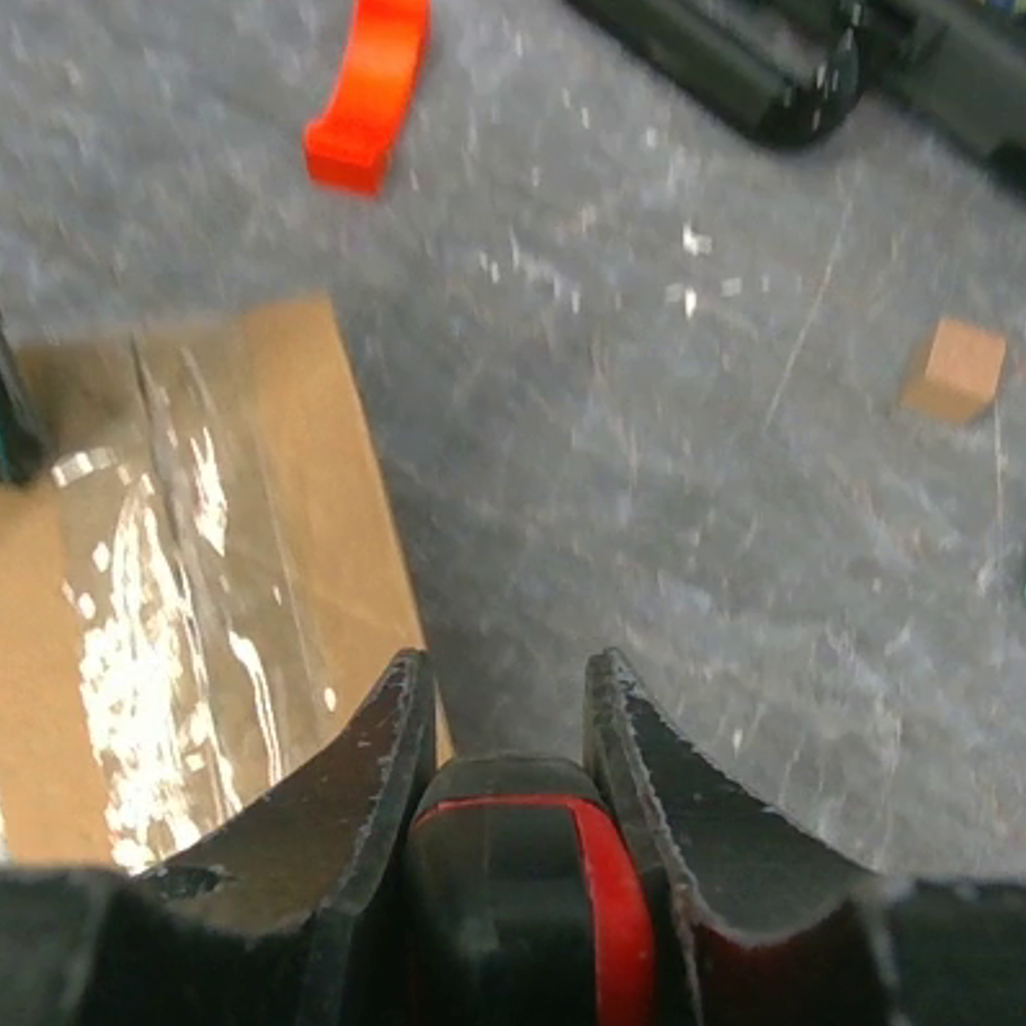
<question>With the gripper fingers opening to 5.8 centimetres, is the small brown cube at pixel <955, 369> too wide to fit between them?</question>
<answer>No.</answer>
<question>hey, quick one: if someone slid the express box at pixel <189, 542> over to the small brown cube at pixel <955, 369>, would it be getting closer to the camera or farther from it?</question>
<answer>farther</answer>
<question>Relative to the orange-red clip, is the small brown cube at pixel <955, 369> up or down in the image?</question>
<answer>down</answer>
